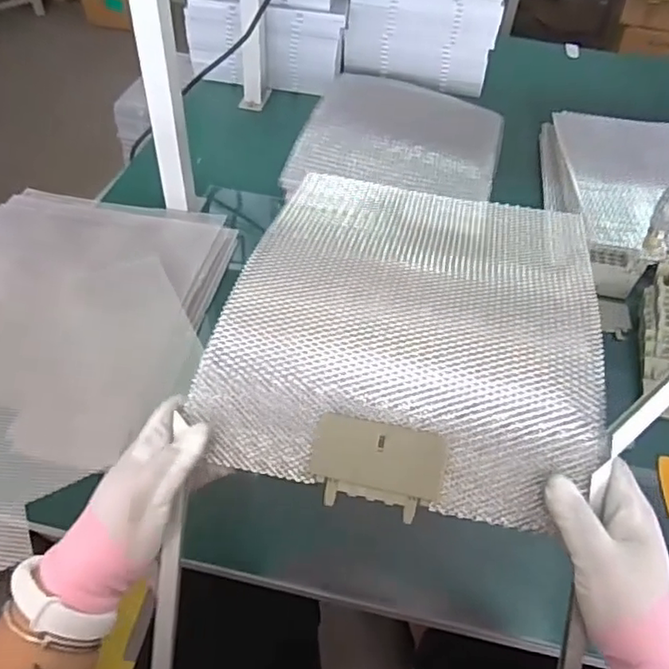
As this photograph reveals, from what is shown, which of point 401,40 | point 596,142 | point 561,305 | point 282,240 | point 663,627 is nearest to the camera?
point 663,627

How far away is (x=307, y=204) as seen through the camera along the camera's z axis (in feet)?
1.765

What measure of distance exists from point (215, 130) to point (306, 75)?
18.3 cm

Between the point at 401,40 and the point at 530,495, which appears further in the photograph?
the point at 401,40

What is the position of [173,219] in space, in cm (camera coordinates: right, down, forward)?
(-20.8, -14.9, 76.7)

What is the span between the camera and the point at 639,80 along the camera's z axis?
1.024 m

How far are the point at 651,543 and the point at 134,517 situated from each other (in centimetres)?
31.3

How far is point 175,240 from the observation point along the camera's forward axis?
732 millimetres

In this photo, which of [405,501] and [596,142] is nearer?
[405,501]

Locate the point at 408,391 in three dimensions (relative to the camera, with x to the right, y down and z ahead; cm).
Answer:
(5.0, 3.9, 40.6)

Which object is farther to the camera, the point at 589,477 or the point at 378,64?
the point at 378,64

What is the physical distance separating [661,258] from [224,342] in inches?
23.68

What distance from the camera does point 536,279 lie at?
0.473 meters

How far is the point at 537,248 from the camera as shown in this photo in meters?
0.496

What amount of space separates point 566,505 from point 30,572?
334 millimetres

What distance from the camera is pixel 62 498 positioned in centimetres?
48.5

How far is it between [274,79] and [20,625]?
2.911 ft

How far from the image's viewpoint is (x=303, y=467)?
0.399 meters

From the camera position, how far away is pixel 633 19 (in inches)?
86.51

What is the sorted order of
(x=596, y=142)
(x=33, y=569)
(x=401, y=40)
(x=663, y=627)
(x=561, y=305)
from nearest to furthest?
(x=663, y=627) < (x=33, y=569) < (x=561, y=305) < (x=596, y=142) < (x=401, y=40)

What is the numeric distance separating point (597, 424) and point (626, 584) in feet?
0.309

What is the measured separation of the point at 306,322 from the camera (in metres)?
0.439

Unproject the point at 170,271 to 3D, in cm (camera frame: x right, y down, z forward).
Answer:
(-18.8, -7.2, 68.5)
